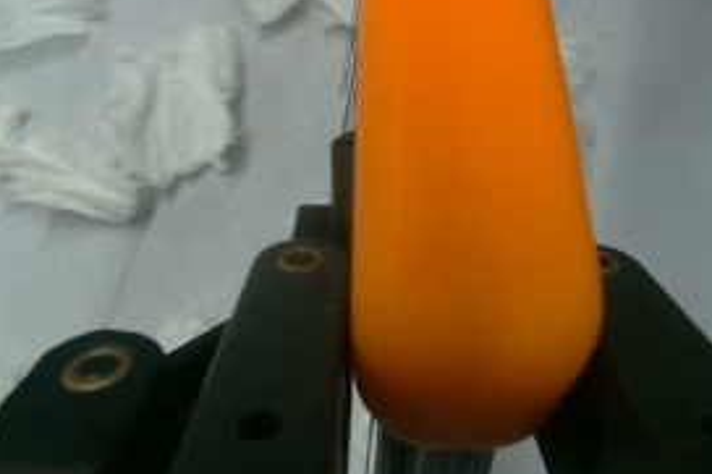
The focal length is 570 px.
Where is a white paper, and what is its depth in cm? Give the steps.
Location: (174, 82)
Endpoints: (111, 128), (234, 92)
Size in pixels = sqrt((234 - 111)^2 + (128 - 92)^2) = 128 px
True size ≈ 4.0 cm
Distance = focal length * true size / size in pixels = 570 * 4.0 / 128 = 17.8 cm
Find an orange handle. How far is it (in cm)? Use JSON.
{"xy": [475, 310], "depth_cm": 5.9}
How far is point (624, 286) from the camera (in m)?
0.074
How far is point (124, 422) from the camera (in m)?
0.056
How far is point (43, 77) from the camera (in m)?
0.185
